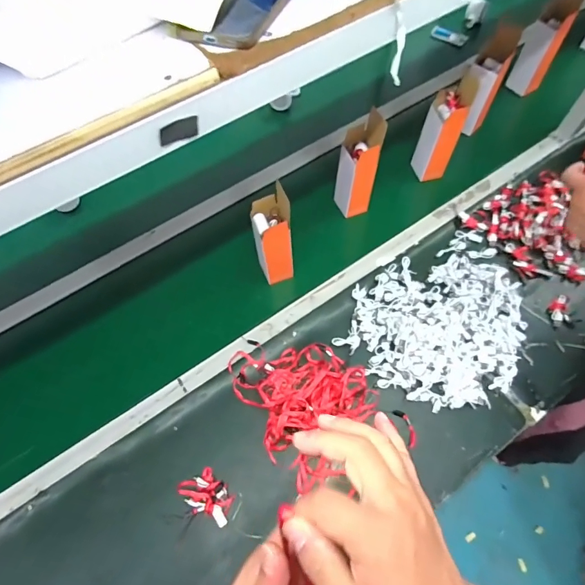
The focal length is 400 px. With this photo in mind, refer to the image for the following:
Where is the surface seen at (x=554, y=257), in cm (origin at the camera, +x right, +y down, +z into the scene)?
(55.9, -7.5, 84.9)

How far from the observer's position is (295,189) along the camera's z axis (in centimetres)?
97.2

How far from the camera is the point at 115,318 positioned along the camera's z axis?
34.04 inches

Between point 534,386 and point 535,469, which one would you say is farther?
point 535,469

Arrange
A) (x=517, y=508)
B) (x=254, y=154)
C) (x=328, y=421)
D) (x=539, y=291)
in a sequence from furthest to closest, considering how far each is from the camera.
(x=517, y=508), (x=254, y=154), (x=539, y=291), (x=328, y=421)

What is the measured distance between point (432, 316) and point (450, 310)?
0.118 feet

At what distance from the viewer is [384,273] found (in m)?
0.843

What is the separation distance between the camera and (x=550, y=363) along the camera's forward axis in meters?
0.762

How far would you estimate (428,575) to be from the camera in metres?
0.236

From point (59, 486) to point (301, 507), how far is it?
2.078 feet

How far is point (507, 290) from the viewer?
0.810 m

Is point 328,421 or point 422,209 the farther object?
point 422,209

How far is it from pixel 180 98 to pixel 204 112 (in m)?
0.030

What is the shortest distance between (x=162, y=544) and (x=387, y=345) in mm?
518

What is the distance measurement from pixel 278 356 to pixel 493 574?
3.604 ft

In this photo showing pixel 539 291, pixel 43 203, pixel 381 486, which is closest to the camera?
pixel 381 486

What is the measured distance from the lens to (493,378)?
28.98 inches

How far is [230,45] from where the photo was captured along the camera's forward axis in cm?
34.1

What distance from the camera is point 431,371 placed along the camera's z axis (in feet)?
2.423

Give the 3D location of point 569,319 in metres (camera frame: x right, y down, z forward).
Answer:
(0.554, 0.053, 0.794)

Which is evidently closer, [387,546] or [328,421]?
[387,546]

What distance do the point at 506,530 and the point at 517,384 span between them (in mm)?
872

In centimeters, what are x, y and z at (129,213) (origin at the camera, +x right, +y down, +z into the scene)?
(-40.7, -19.7, 99.5)
